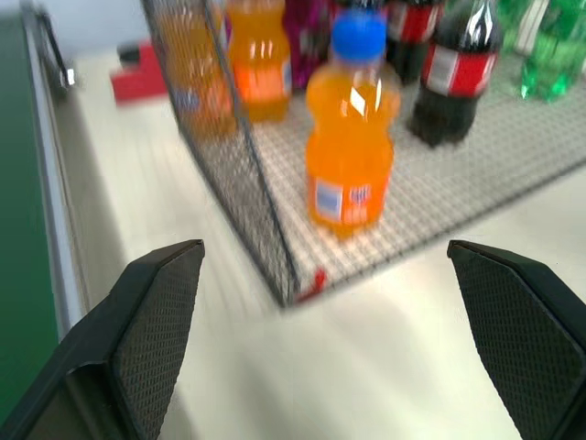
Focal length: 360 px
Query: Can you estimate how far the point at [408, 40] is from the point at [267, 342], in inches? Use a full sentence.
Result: A string stretched from the point at [267, 342] to the point at [408, 40] would measure 12.8 inches.
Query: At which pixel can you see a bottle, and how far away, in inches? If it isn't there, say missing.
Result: [352, 137], 8.8 inches
